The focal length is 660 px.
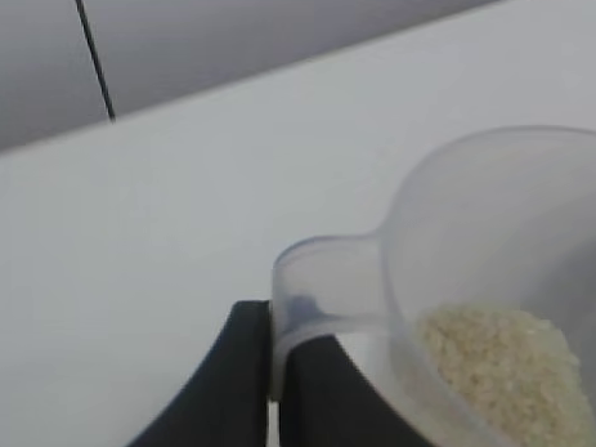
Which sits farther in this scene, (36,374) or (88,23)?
(88,23)

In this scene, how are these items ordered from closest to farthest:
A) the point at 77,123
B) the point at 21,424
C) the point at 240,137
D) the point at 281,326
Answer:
the point at 281,326
the point at 21,424
the point at 240,137
the point at 77,123

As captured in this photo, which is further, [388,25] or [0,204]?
[388,25]

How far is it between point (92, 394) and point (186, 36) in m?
0.305

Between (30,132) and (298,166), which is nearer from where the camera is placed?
(298,166)

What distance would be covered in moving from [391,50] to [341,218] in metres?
0.148

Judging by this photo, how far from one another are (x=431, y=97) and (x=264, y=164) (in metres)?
0.106

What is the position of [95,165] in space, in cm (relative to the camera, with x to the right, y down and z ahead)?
(-10.3, -3.0, 33.6)

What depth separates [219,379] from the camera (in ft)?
0.298

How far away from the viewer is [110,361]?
0.860 feet

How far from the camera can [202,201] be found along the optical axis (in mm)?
316

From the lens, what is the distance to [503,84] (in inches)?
14.80

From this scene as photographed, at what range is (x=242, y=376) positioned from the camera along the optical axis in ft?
0.301

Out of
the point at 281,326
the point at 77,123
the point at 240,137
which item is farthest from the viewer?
the point at 77,123

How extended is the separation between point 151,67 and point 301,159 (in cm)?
20.3

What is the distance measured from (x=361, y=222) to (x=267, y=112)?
95 mm

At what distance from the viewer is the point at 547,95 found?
0.368 metres

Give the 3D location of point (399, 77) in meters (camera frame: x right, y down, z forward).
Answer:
(0.059, -0.085, 0.385)

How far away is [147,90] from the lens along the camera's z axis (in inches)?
19.47

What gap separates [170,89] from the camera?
503 millimetres

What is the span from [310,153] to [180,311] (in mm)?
109

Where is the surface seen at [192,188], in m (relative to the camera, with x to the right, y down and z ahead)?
(-0.051, -0.017, 0.321)

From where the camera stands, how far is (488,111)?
359mm
